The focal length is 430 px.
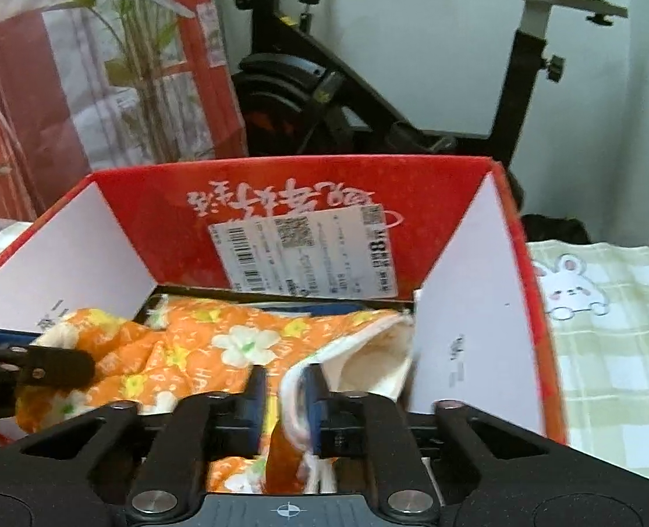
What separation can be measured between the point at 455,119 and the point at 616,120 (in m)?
0.449

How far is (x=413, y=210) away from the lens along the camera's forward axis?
279 mm

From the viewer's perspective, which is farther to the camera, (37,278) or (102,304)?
(102,304)

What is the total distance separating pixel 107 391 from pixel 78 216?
0.549ft

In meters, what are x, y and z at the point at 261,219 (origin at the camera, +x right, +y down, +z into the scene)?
(-0.045, -0.031, 0.307)

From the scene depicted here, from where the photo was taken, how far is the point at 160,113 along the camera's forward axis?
2.566 feet

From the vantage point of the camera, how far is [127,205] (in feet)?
1.067

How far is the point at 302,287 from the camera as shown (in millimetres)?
333

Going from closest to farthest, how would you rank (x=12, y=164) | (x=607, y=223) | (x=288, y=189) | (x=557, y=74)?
(x=288, y=189), (x=12, y=164), (x=557, y=74), (x=607, y=223)

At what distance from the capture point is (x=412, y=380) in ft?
0.834

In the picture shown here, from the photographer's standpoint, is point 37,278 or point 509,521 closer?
point 509,521

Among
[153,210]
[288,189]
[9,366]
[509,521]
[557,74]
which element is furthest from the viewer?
[557,74]

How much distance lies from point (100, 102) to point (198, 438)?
2.508 feet

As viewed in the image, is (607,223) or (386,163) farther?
(607,223)

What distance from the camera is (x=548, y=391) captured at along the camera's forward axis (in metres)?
0.122

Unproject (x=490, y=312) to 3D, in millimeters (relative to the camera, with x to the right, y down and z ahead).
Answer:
(76, 22, 188)

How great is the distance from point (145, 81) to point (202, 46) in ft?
0.556

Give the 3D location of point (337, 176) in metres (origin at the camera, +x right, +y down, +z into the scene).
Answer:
(0.009, -0.056, 0.278)

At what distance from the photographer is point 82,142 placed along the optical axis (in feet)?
2.142

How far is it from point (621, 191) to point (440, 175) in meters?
0.907

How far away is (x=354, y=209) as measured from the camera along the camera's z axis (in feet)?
0.942

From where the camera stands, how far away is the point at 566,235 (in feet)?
3.490

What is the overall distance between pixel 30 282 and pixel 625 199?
1084 millimetres
